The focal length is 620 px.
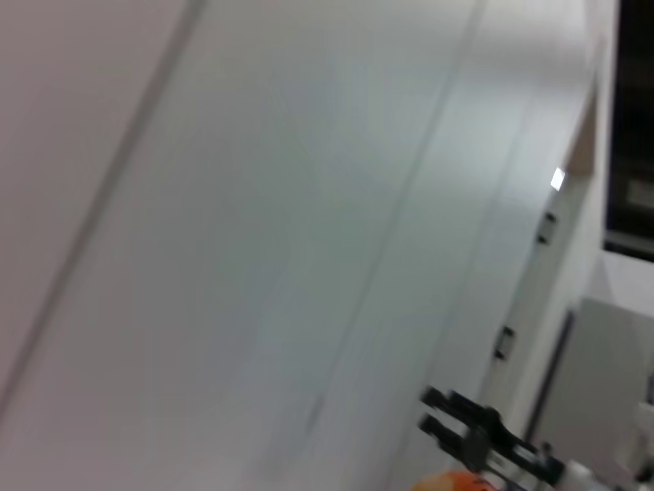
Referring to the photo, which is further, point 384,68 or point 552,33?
point 552,33

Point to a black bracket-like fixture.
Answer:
(480, 435)

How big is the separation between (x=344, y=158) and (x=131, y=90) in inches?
8.41

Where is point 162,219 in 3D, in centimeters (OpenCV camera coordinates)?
(-8.7, -1.6, 34.4)

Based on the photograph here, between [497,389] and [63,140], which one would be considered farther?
[497,389]

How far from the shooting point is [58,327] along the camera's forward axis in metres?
0.308

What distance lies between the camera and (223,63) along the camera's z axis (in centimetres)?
34.6

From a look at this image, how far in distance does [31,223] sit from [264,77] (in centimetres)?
16.4

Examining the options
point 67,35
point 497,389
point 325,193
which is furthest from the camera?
point 497,389

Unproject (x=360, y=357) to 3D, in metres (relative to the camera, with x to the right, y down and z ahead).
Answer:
(0.041, 0.112, 0.637)

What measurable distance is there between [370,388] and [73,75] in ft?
1.637

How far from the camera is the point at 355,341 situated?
614 mm

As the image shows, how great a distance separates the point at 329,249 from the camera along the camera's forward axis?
1.683 ft

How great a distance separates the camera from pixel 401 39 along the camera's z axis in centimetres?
50.2

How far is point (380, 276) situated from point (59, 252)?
0.375 meters

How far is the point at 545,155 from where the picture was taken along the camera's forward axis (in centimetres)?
100.5

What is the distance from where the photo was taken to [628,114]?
1.910 m

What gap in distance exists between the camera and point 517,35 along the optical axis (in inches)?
28.61
